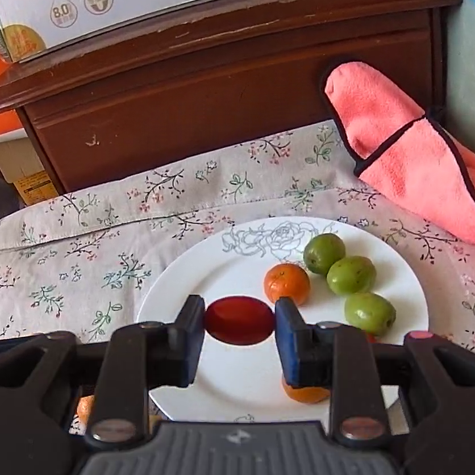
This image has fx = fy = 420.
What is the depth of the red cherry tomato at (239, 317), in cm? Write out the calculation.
True size ≈ 1.6 cm
Edge pixels: (239, 295), (239, 345)
Size in pixels = 345 − 295 = 50 px
Depth = focal length × true size ÷ size in pixels = 420 × 1.6 ÷ 50 = 13.4 cm
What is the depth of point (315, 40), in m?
0.379
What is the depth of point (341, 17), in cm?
35.0
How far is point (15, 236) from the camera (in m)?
0.442
